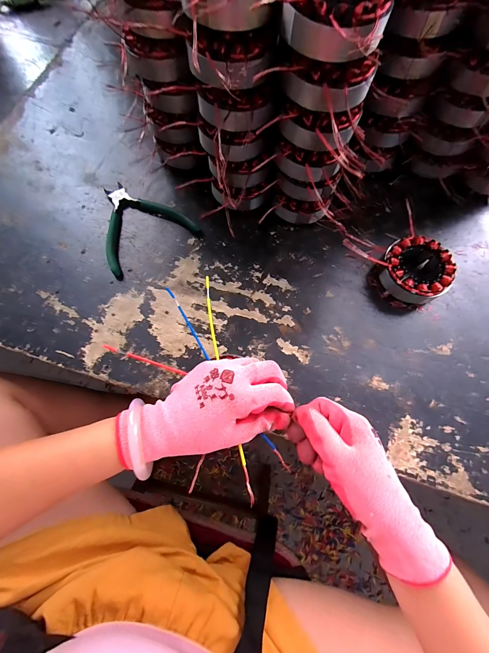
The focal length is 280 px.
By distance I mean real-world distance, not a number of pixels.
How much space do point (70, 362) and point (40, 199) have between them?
0.822ft

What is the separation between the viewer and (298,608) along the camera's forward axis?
1.187 ft

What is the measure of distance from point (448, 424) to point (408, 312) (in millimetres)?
143

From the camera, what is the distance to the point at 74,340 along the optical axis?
13.45 inches

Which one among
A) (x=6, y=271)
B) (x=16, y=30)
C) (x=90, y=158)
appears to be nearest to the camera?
(x=6, y=271)

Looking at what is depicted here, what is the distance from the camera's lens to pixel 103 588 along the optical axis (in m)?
0.29

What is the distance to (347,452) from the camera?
9.03 inches

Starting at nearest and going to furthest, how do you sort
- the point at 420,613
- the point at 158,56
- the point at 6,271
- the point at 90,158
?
the point at 420,613 < the point at 158,56 < the point at 6,271 < the point at 90,158

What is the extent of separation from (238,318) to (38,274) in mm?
267

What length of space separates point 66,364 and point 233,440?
0.726ft

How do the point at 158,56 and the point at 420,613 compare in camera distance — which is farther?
the point at 158,56

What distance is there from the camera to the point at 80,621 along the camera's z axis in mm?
284

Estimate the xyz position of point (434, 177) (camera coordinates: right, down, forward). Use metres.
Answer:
(0.302, -0.235, 0.441)

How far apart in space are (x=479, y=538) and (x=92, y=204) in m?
1.22

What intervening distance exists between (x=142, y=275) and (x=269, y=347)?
0.20 m

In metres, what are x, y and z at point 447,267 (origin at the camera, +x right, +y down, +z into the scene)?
(0.261, -0.076, 0.359)

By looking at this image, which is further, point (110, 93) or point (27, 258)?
point (110, 93)

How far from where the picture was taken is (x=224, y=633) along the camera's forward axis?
0.942ft

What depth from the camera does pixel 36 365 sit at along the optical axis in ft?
2.96

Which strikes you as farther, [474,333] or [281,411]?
[474,333]

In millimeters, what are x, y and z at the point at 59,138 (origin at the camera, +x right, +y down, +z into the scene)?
(-294, -298, 442)

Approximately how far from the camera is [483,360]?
0.36m

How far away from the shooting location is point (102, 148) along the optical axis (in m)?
0.44
